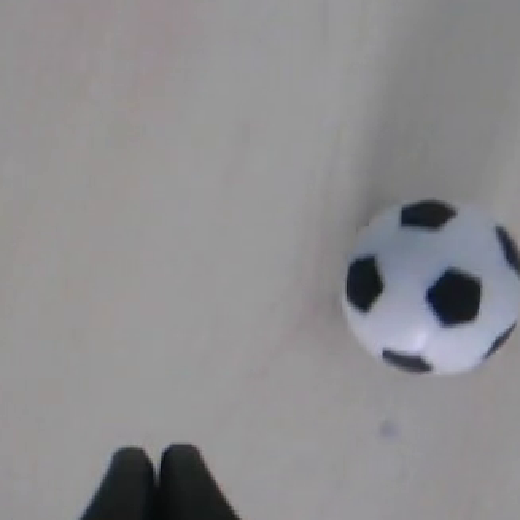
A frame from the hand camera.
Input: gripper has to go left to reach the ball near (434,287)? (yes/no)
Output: no
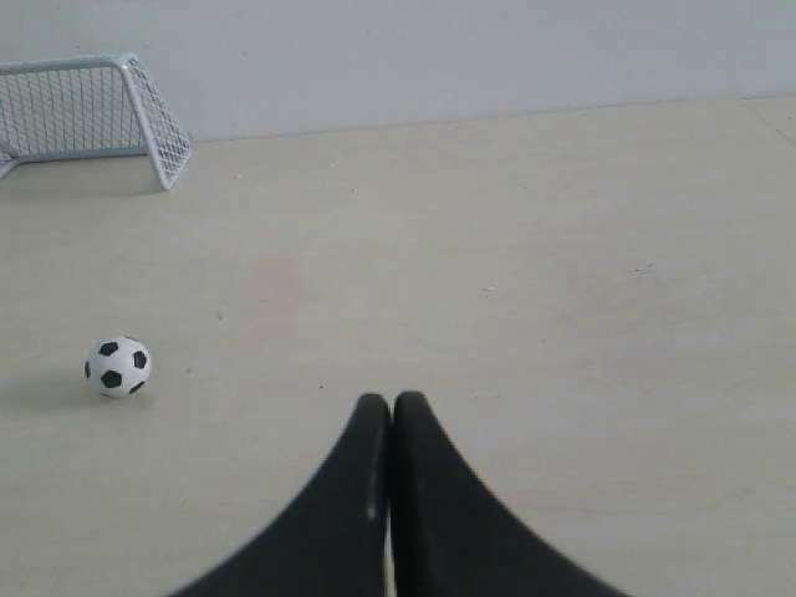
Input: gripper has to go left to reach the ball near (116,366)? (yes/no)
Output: yes
